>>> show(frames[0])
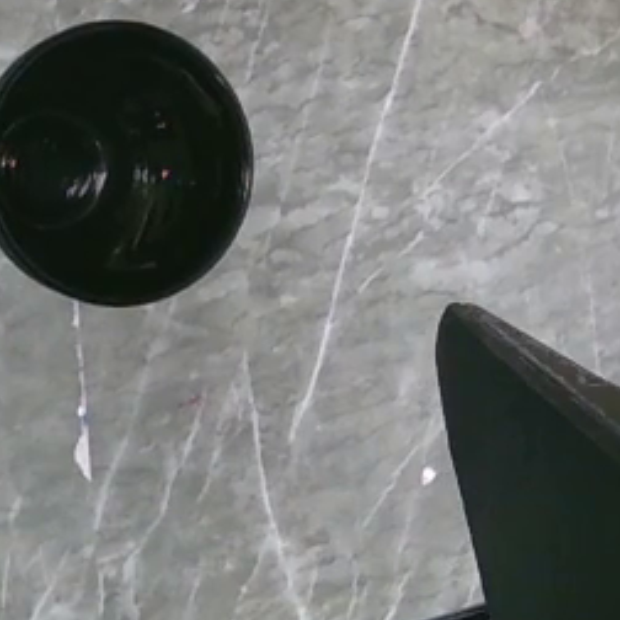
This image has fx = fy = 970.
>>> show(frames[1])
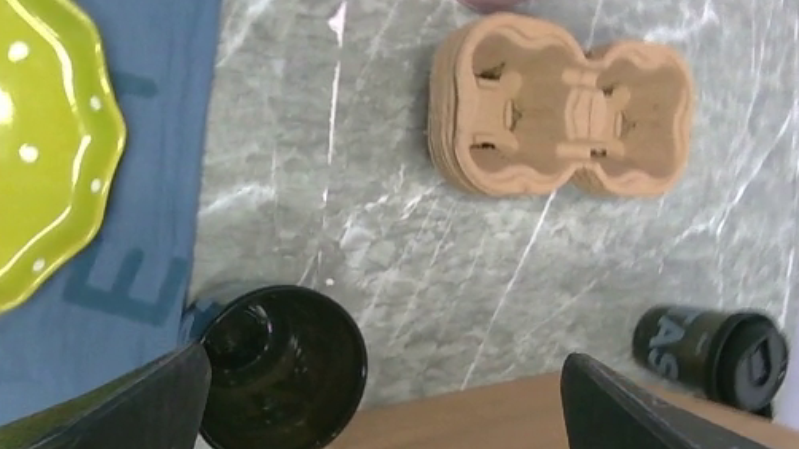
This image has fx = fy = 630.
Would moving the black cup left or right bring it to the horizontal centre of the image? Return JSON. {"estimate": "left"}
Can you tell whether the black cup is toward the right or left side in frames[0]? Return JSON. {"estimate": "left"}
